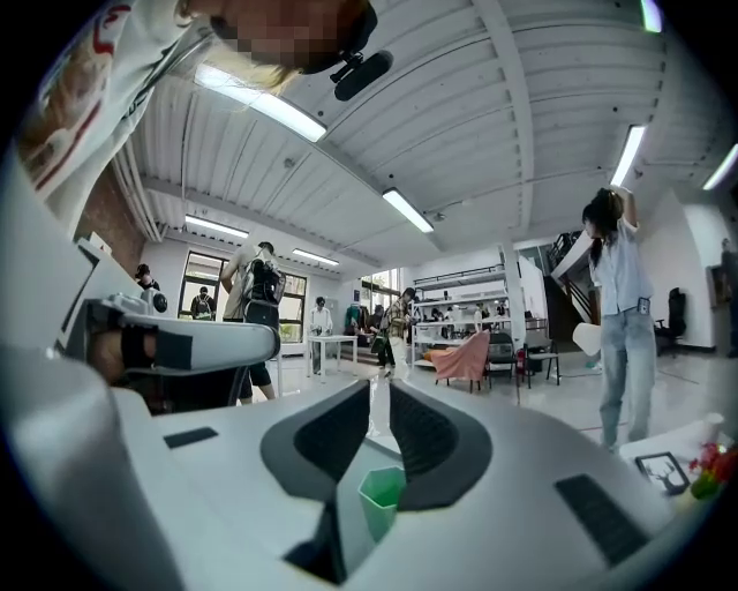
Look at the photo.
The estimated depth of the surface at column 379, row 299 from the camera is 20 ft.
Relative to the camera, the surface at column 276, row 146 sits at a depth of 5 ft.
The surface at column 415, row 262 is at a depth of 16 ft.
